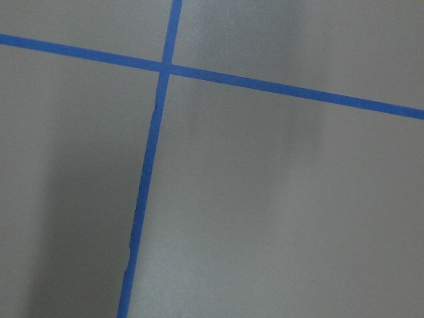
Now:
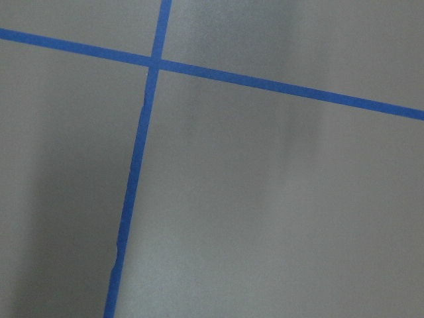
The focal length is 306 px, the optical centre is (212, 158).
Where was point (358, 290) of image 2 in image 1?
[368, 290]
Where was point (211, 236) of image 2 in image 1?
[222, 238]
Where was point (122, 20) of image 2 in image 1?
[133, 26]
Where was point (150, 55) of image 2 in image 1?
[160, 60]
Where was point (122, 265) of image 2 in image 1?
[134, 267]
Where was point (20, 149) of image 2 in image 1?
[34, 153]
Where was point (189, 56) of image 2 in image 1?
[199, 61]
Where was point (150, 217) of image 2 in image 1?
[161, 219]
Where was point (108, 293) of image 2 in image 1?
[121, 294]
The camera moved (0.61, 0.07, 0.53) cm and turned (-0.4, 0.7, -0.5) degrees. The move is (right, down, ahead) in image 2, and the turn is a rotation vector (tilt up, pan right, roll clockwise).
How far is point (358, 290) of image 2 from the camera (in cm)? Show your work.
Match in image 1: (368, 290)
Lens distortion: small
Corrected for the turn = (368, 290) rotated by (0.4, -0.7, 0.5) degrees = (362, 288)
Disparity in x = 362 - 358 = 4 px, too small to triangulate
Estimated depth ≈ 31.6 cm
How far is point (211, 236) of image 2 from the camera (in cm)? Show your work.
Match in image 1: (222, 238)
Lens distortion: small
Corrected for the turn = (222, 238) rotated by (0.4, -0.7, 0.5) degrees = (218, 236)
Disparity in x = 218 - 211 = 7 px, too small to triangulate
Estimated depth ≈ 30.5 cm
